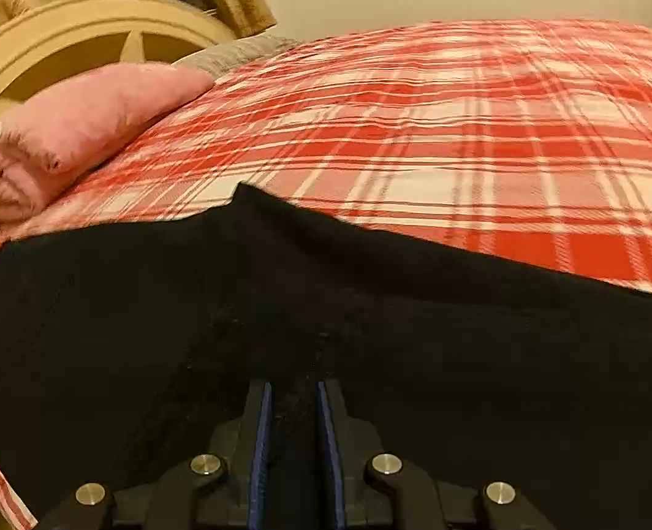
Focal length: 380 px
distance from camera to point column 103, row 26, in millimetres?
944 millimetres
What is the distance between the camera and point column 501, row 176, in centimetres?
21.9 centimetres
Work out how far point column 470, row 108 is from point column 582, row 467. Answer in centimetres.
33.6 centimetres
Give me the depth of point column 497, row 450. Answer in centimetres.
9.2 centimetres
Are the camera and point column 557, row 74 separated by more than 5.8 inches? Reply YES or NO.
YES
